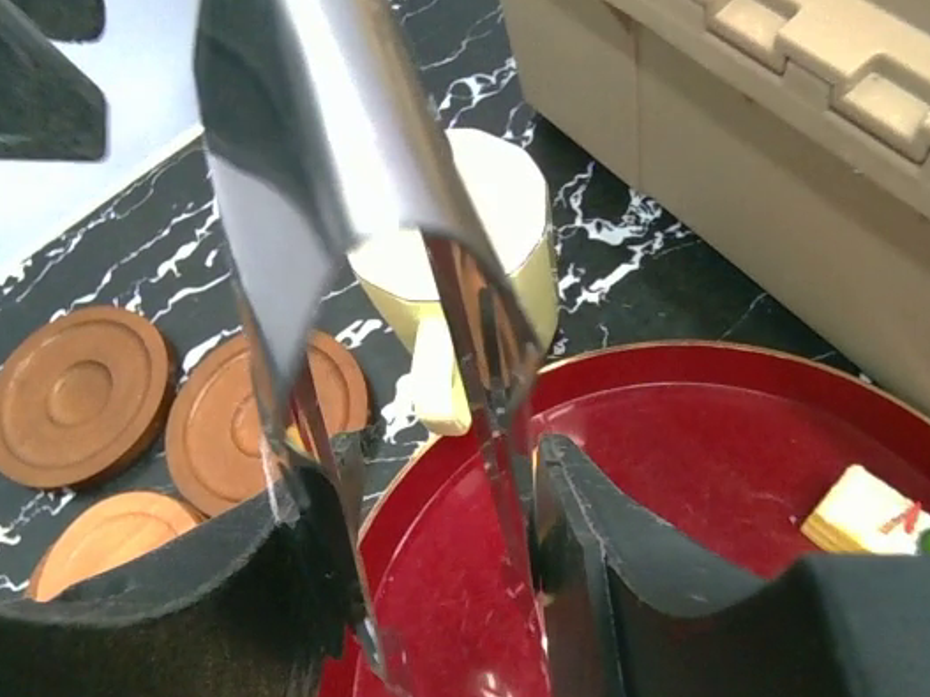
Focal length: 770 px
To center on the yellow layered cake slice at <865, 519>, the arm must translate right.
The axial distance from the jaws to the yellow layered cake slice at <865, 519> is 0.056 meters.
